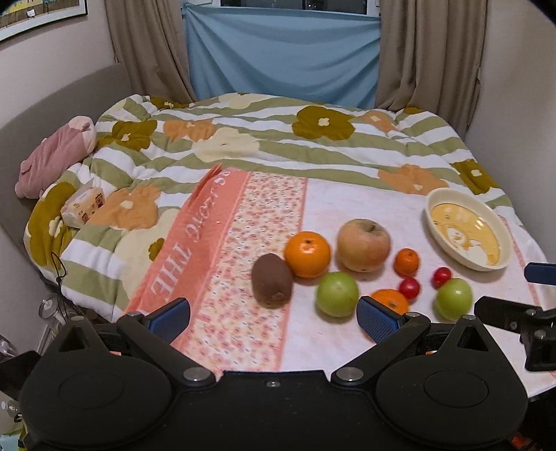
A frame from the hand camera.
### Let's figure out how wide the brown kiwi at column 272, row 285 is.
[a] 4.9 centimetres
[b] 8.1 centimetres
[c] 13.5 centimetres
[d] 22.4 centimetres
a

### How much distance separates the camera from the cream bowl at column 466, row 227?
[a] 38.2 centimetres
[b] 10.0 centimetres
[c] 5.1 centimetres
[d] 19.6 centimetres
a

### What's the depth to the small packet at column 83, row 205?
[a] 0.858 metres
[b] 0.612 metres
b

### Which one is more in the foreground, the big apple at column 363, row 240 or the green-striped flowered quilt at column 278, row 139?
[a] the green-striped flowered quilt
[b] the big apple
b

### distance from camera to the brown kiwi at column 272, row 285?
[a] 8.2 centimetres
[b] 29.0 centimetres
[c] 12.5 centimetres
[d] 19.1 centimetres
b

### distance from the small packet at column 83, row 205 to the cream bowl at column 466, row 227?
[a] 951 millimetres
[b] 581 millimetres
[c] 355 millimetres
a

